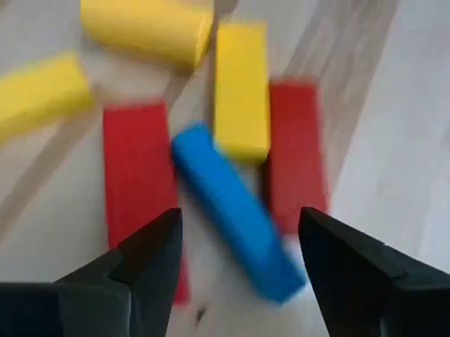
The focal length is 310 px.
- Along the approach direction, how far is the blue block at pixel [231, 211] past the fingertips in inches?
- about 0.4in
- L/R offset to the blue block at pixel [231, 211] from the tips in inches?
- 0.1in left
